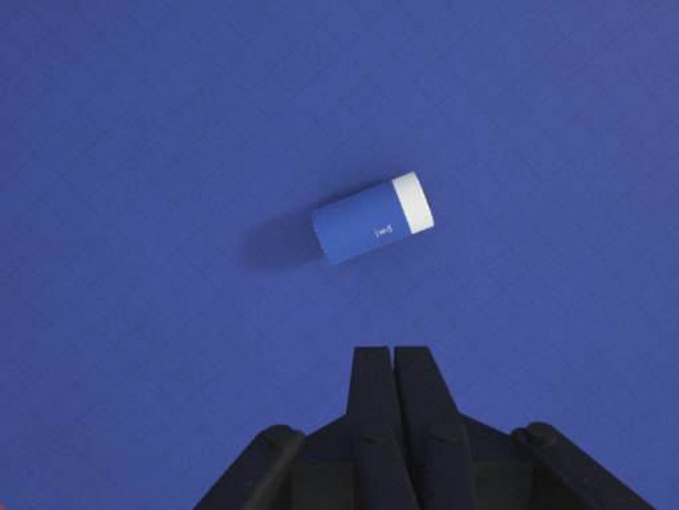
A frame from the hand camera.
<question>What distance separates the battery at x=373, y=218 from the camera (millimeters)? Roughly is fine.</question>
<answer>approximately 267 millimeters</answer>
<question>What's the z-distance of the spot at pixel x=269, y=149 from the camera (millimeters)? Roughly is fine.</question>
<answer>approximately 283 millimeters</answer>
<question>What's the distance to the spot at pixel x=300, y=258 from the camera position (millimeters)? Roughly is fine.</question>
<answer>approximately 299 millimeters</answer>
